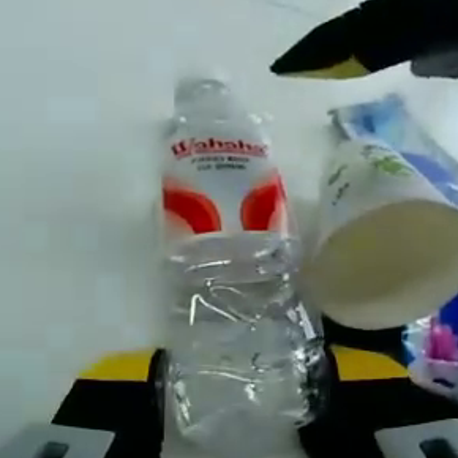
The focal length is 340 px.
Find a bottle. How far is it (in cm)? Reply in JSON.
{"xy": [247, 365], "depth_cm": 9.4}
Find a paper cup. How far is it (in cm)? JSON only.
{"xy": [397, 250], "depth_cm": 10.7}
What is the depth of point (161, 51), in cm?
24.2
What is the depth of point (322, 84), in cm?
27.9
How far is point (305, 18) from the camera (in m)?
0.362
